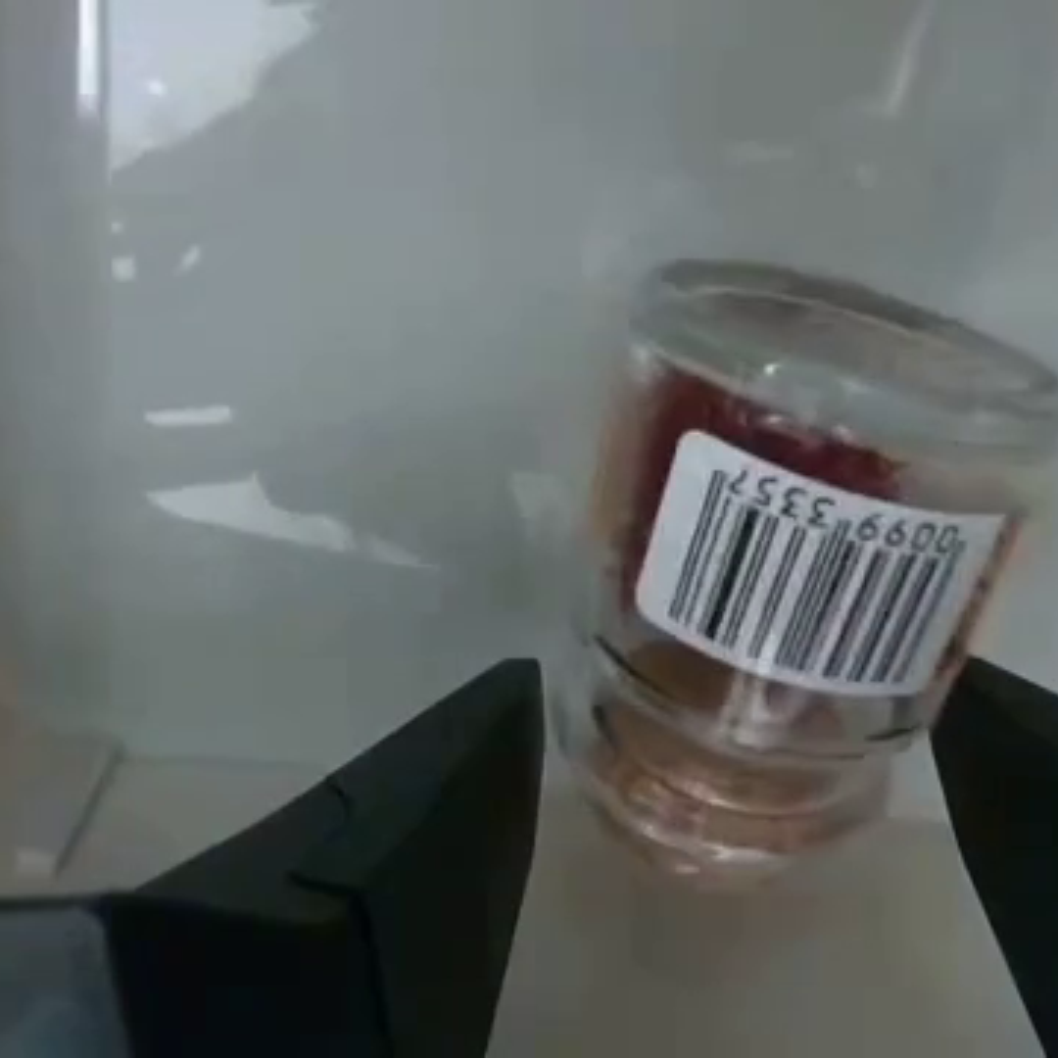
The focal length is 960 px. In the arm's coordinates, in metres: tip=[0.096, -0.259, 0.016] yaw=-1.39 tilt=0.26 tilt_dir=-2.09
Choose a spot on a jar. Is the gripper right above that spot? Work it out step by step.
Jar: pixel (812, 601)
Going straight down, the gripper lands at: (724, 705)
Gap right in the picture ≈ 0.003 m
Gap up in the picture ≈ 0.024 m
Picture right, in the arm's axes = (cos(yaw), sin(yaw)) = (cos(-1.39), sin(-1.39)) = (0.180, -0.984)
Picture up, in the arm's axes = (-sin(yaw), cos(yaw)) = (0.984, 0.180)
Move = gap right × picture right + gap up × picture up = 0.003 × (0.180, -0.984) + 0.024 × (0.984, 0.180) = (0.024, 0.001) m
Target = tip + move = (0.096, -0.259) + (0.024, 0.001) = (0.120, -0.258) m
Distance to move = √(0.024² + 0.001²) = 0.024 m
Lined up (within 0.02 m)? 0.024 ≥ 0.02, so no
